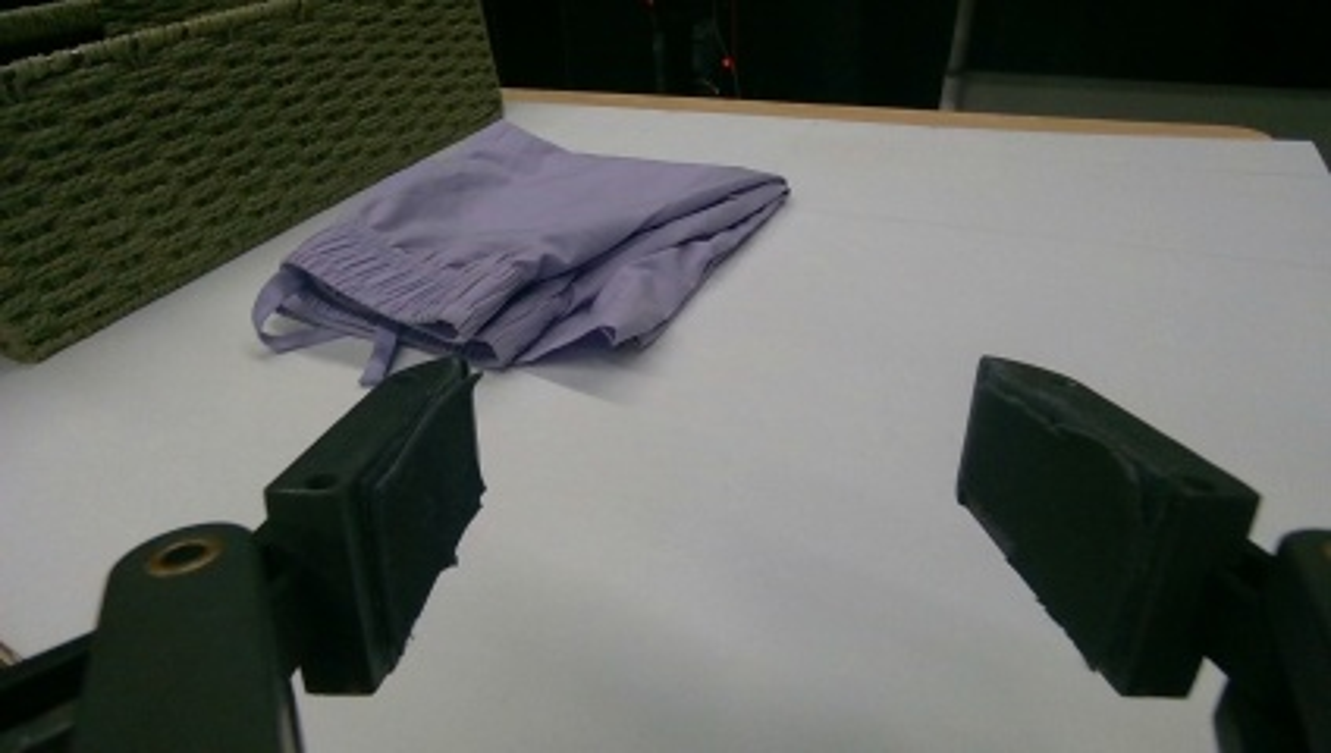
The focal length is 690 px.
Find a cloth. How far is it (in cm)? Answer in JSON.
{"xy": [528, 252], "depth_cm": 28.4}
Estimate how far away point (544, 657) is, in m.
0.18
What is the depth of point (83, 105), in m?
0.32
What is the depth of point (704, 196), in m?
0.33
